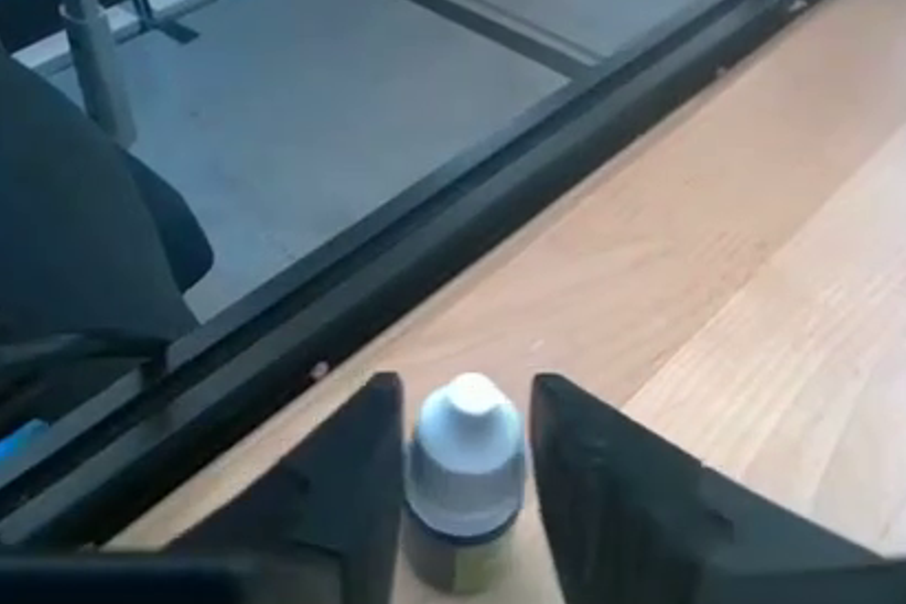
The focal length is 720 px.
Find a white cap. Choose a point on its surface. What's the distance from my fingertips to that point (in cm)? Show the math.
Where the fingertips would meet: pixel (469, 430), depth ≈ 10.9 cm
White cap: pixel (468, 459), depth ≈ 9.2 cm
Ahead = object depth - fingertip depth = 9.2 - 10.9 = -1.7 cm
Right of the fingertips ≈ -0.2 cm
Down from the fingertips ≈ 0.1 cm
Distance = √(ahead² + right² + down²) = √((-1.7)² + (-0.2)² + 0.1²) = 1.7 cm
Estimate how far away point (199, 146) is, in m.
1.349
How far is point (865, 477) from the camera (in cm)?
12.5
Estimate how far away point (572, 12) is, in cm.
158.7
